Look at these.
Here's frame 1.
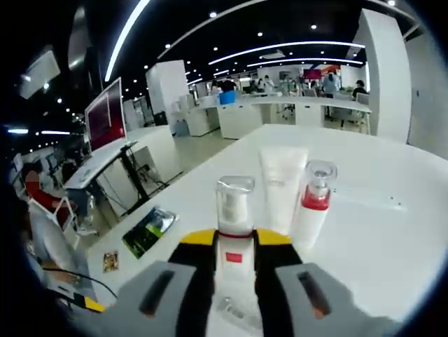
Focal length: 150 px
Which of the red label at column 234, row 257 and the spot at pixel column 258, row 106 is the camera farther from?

spot at pixel column 258, row 106

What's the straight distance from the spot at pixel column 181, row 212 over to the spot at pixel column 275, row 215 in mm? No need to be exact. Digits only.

257

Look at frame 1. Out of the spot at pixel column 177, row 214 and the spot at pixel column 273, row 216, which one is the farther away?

spot at pixel column 177, row 214

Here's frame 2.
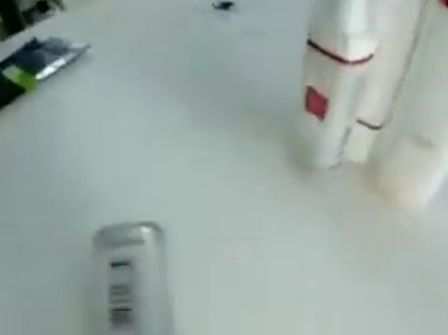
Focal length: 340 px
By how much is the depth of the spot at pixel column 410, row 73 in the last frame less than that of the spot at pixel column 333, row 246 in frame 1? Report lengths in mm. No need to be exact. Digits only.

48

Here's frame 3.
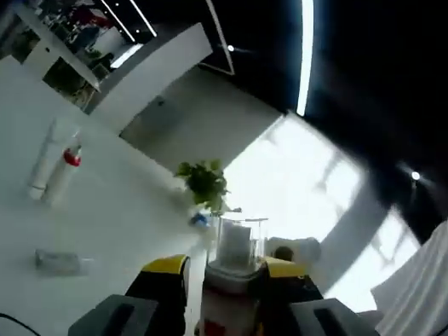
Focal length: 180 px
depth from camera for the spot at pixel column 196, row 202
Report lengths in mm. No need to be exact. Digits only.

1116

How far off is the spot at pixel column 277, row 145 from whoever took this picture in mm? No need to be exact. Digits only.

2601

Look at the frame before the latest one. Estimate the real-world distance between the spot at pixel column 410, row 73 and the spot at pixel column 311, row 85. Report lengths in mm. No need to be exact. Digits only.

53

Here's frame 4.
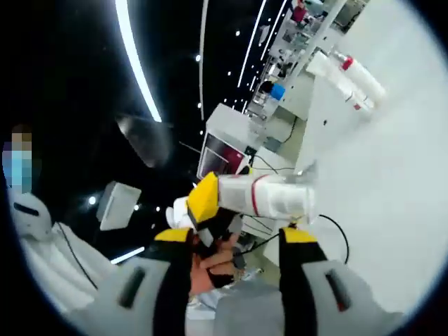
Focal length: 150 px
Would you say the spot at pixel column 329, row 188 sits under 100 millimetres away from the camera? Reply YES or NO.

NO

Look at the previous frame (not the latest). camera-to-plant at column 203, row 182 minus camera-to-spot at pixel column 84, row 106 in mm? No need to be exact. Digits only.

-682

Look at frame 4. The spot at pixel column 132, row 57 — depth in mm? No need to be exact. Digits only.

1129

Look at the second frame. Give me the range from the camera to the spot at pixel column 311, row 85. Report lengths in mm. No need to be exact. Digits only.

162

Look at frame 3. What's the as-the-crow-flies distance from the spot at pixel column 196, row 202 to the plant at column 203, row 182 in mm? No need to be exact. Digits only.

135

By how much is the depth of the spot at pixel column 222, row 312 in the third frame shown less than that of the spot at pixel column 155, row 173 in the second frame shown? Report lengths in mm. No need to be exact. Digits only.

124

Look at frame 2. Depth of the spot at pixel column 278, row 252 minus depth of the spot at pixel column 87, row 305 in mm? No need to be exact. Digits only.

23

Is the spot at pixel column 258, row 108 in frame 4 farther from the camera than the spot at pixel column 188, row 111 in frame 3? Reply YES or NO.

YES

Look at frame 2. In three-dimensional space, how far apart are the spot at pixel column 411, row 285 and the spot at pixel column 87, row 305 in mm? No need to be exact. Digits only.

171

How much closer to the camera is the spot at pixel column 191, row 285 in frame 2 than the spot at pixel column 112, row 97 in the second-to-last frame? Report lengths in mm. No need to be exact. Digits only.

1878

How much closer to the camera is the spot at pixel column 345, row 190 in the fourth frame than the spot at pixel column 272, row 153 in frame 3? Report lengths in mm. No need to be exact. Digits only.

2343

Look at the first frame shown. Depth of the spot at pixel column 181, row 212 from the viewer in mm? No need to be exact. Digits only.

355

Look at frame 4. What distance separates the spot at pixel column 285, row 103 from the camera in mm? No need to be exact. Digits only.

2642

